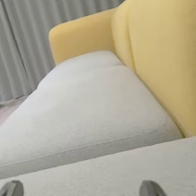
From where the picture was taken, the spot at pixel (153, 89) is about 3.6 ft away.
The image puts the spot at pixel (49, 165) at a depth of 2.2 ft.
distance from the spot at pixel (49, 165) to the spot at pixel (153, 89) is roughly 1.8 ft
